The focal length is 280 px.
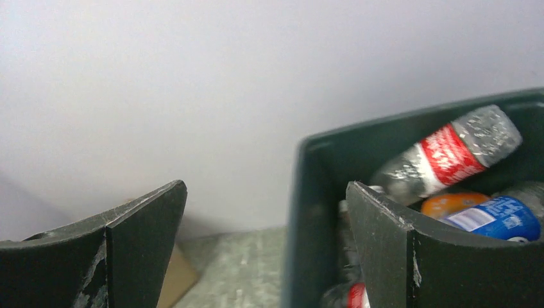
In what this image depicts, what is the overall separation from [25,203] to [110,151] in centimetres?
36.1

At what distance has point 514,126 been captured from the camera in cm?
32.8

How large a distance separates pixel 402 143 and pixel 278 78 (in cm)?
22.4

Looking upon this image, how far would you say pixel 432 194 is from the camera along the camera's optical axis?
37.0 cm

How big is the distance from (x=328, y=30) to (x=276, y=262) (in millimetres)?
532

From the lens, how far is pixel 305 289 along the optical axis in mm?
297

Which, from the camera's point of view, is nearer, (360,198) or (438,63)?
(360,198)

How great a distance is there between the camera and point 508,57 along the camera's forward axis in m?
0.414

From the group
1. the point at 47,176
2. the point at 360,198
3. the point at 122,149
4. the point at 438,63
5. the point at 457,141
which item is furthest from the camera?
the point at 47,176

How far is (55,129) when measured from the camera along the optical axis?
612 millimetres

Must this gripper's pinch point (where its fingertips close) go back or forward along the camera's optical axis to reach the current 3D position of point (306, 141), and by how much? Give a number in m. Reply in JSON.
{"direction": "forward", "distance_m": 0.271}

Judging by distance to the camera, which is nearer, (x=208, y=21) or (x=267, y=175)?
(x=208, y=21)

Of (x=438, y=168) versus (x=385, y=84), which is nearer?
(x=438, y=168)

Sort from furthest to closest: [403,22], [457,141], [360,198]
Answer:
[403,22] > [457,141] > [360,198]

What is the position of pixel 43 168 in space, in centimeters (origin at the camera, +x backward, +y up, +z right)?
(-70.3, -4.0, -59.7)

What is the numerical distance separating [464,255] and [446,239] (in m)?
0.013

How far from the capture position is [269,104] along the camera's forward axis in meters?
0.513

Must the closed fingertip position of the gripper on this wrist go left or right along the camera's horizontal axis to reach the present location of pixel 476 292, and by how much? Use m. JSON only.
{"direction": "right", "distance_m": 0.047}

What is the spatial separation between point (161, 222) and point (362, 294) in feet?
0.819

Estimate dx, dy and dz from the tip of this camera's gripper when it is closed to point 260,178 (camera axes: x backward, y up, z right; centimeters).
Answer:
(-49.5, -4.1, -3.3)

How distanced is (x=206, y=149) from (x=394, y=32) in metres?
0.415

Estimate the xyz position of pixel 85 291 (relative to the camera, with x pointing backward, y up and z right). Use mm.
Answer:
(-73, -37, -50)

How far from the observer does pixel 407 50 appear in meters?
0.423

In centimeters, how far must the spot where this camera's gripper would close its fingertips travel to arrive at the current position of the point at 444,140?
29.3

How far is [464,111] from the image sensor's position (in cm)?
35.5

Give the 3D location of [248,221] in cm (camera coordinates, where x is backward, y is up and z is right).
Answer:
(-75.9, -18.6, -7.7)

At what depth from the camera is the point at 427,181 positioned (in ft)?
1.178
